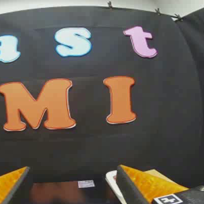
distance from camera to the point at (158, 130) (centimetres): 95.1
direct distance the point at (120, 20)–the point at (11, 63) (centimetres): 73.6
3D distance between the point at (158, 130) and the point at (108, 199) (centimetres): 65.1
the point at (131, 54) to the point at (196, 54) dist (centimetres): 52.0
the point at (120, 20) distance to camera (centimetres): 95.0
more distant: the point at (108, 199) or the point at (196, 54): point at (196, 54)
